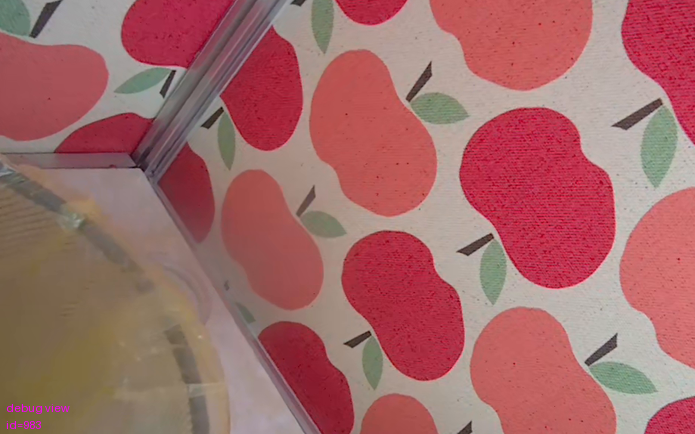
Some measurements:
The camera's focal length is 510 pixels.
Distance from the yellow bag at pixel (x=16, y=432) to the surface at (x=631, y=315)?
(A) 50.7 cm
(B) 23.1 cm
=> A
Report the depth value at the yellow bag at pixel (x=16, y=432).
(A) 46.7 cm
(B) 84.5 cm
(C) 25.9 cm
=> C
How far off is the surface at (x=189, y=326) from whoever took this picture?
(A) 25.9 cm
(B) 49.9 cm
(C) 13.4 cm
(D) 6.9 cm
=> A
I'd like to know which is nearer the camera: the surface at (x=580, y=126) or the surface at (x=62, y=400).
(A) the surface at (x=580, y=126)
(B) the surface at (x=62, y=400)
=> B
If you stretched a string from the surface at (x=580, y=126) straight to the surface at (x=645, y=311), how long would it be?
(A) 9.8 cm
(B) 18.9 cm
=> B
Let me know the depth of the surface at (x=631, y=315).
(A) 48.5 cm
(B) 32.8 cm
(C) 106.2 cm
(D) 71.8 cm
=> A
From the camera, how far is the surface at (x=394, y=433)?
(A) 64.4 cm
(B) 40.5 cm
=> A
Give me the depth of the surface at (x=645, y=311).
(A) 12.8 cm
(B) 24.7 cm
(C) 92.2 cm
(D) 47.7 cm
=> D
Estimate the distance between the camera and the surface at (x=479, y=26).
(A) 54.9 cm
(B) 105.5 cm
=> A
